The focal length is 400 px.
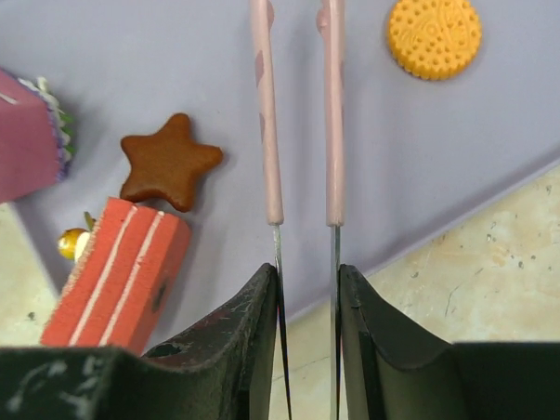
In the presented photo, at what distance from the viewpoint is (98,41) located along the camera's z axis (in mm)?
218

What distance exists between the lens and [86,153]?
0.693 feet

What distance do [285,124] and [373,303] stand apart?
128 millimetres

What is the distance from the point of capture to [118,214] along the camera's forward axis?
178 millimetres

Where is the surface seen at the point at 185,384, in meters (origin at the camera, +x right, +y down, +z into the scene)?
(-0.010, 0.019, 0.045)

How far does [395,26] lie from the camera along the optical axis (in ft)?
0.649

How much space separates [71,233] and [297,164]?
0.107 meters

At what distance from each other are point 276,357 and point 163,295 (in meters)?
0.061

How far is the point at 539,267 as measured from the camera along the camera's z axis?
19.0cm

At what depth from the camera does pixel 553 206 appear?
7.60 inches

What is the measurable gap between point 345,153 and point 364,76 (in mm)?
42

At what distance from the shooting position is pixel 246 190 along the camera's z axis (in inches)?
8.00

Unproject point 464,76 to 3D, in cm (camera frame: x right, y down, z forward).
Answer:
(9.7, -7.0, 20.3)

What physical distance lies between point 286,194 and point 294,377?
0.089m

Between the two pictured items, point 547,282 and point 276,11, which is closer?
point 547,282

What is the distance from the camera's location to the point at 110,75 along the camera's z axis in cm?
21.5

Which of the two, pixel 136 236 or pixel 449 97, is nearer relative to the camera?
pixel 136 236

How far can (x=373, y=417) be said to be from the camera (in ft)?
0.211

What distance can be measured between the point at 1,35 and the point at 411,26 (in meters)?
0.210

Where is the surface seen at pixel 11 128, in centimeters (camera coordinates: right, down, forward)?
(-10.7, -3.3, 17.3)
